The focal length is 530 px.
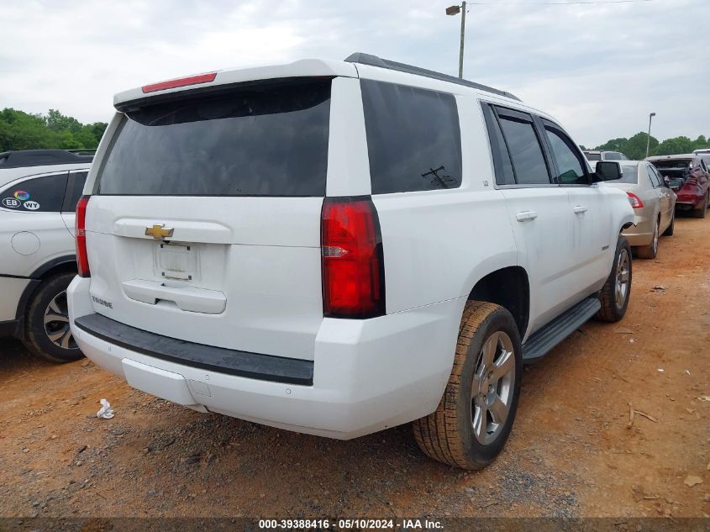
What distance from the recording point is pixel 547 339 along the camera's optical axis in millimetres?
3469

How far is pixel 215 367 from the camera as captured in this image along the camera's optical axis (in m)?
2.13

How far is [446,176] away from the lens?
2.54 meters

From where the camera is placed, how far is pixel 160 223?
2.34m

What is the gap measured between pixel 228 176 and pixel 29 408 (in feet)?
8.63

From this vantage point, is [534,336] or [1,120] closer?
[534,336]

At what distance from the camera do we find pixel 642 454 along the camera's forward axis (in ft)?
9.36

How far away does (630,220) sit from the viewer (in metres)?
5.14

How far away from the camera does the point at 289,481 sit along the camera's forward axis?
268cm

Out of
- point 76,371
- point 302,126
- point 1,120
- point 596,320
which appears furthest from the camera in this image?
point 1,120

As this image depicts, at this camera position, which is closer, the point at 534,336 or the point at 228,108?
the point at 228,108

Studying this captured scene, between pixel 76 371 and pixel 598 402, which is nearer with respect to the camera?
pixel 598 402

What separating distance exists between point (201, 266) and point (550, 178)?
8.40ft

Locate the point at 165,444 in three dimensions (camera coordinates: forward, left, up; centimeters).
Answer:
(309, 110, -104)

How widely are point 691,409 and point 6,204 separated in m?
5.16

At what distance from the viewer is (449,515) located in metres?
2.40

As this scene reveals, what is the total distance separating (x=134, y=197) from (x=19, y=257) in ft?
7.29

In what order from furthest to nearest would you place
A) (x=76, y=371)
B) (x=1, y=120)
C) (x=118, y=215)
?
1. (x=1, y=120)
2. (x=76, y=371)
3. (x=118, y=215)

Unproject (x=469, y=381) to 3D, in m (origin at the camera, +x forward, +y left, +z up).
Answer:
(2.47, -0.53, -0.54)

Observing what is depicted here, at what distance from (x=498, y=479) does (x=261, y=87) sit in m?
2.18

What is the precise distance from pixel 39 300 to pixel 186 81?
2.81 metres

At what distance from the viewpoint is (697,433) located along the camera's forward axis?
3066 millimetres

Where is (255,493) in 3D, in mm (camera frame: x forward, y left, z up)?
(2588, 486, -1115)
